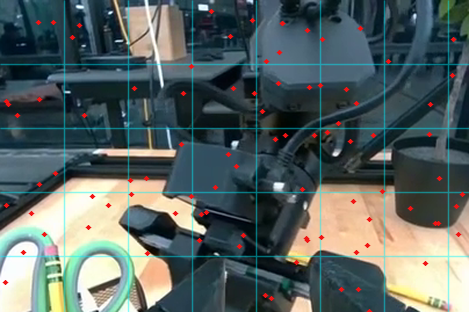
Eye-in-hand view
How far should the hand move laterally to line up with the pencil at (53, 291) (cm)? Left: 10.5 cm
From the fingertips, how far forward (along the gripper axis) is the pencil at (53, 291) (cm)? Approximately 7.5 cm
